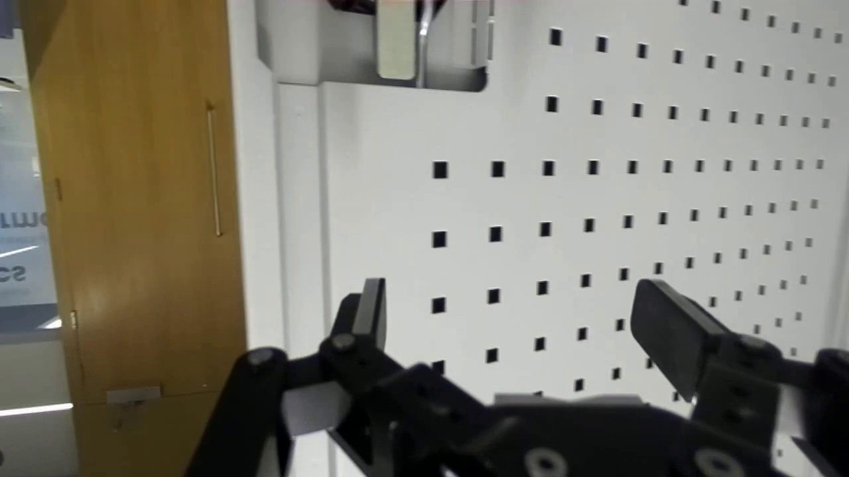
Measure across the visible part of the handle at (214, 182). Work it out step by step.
Real size ~ 68.4 cm
Endpoints: (209, 104), (218, 236)
Size in the image = sqrt((218 - 209)**2 + (236 - 104)**2) = 132 px
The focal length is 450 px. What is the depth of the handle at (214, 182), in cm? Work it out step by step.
Depth = focal length * real size / size in the image = 450 * 68.4 / 132 = 233.2 cm
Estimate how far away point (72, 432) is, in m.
2.612
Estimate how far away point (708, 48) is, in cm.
33.9
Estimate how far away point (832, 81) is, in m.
0.424
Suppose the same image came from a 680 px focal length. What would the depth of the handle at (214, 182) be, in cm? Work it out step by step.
Depth = focal length * real size / size in the image = 680 * 68.4 / 132 = 352.4 cm
